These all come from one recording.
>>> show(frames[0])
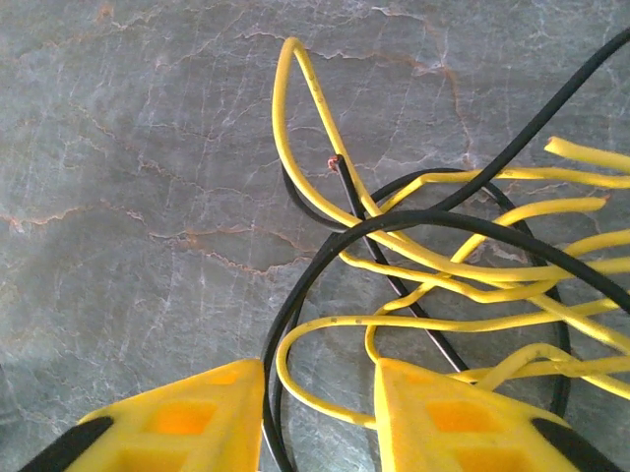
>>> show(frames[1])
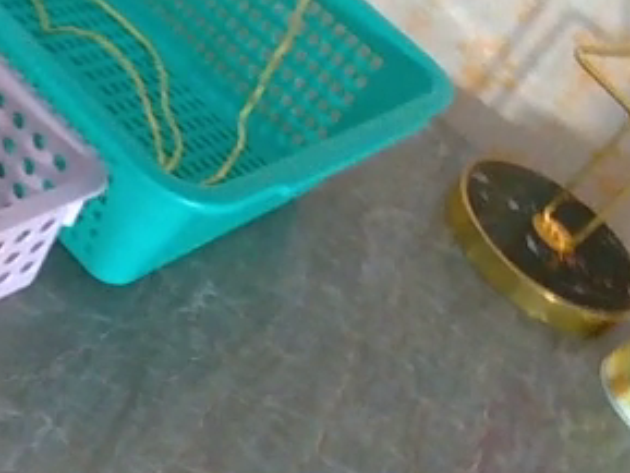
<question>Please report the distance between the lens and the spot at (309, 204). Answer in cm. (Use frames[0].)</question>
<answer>14.9</answer>
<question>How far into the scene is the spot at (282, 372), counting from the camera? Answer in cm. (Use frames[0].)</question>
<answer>13.3</answer>
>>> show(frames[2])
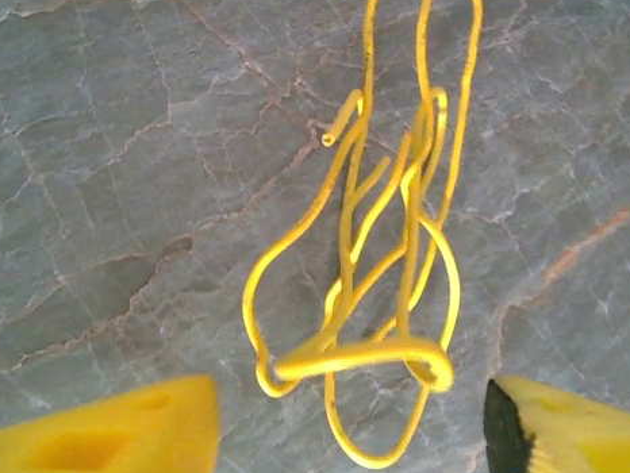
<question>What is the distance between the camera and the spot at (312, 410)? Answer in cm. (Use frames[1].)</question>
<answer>44.4</answer>
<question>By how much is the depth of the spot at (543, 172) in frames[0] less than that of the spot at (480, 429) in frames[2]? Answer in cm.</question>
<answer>7.3</answer>
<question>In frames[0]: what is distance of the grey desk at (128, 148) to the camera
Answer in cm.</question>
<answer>20.8</answer>
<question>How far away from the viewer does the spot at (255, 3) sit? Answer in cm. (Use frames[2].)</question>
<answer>17.4</answer>
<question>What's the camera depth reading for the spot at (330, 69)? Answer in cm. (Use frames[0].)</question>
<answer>15.6</answer>
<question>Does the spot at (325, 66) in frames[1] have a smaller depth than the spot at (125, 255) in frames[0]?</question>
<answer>No.</answer>
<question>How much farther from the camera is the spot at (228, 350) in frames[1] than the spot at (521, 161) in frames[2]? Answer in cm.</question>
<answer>24.5</answer>
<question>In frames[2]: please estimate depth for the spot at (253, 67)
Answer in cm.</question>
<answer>17.2</answer>
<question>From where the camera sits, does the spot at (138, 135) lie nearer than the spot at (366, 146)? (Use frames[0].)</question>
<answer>No.</answer>
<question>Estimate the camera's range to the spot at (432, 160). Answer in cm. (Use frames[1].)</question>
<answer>69.1</answer>
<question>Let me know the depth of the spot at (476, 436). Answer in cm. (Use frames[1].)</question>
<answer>49.6</answer>
